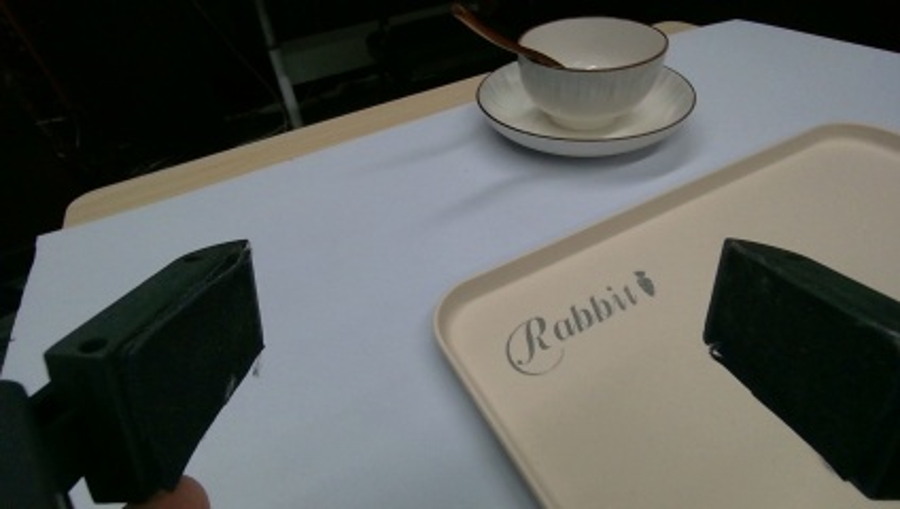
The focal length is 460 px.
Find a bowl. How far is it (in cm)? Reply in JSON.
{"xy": [610, 49], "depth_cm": 40.0}
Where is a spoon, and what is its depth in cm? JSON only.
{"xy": [516, 49], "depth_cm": 32.9}
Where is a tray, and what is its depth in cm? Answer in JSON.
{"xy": [629, 425], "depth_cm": 20.5}
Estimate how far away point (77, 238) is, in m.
0.346
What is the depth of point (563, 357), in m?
0.234
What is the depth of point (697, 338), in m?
0.236
